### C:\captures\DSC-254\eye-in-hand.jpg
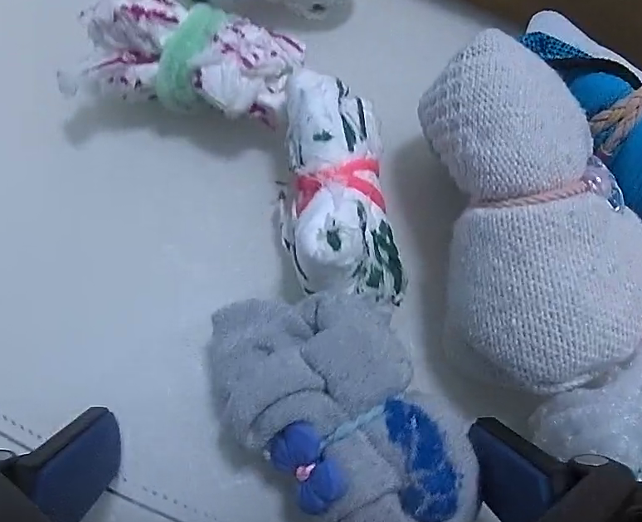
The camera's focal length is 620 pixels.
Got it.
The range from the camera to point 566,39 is 17.9 cm.
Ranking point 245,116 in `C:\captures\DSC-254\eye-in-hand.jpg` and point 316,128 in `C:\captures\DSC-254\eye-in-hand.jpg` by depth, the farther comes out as point 245,116 in `C:\captures\DSC-254\eye-in-hand.jpg`.
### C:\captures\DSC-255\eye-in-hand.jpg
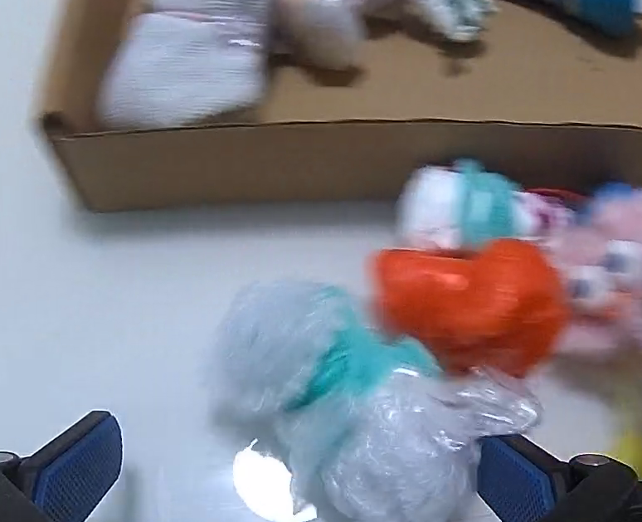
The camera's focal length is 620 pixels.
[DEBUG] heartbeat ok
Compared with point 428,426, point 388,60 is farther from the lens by 11.2 cm.
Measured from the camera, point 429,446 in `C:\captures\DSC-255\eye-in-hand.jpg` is 14.6 cm away.
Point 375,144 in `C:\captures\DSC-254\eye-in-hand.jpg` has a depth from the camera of 16.8 cm.
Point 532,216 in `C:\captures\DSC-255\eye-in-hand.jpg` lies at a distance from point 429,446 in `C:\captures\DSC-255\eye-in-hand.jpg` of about 8.7 cm.
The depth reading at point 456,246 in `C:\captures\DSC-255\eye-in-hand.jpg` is 18.8 cm.
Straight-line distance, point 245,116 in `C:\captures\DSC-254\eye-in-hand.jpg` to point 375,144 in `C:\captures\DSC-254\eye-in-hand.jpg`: 4.5 cm.
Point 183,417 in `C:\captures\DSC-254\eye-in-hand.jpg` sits 15.3 cm from the camera.
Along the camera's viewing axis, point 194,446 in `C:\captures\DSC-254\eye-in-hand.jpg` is 15.0 cm out.
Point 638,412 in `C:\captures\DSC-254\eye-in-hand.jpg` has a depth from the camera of 13.4 cm.
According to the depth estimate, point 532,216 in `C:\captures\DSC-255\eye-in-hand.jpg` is 19.3 cm from the camera.
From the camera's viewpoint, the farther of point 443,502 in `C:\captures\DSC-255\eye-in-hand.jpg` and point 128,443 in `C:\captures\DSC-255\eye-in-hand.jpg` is point 128,443 in `C:\captures\DSC-255\eye-in-hand.jpg`.
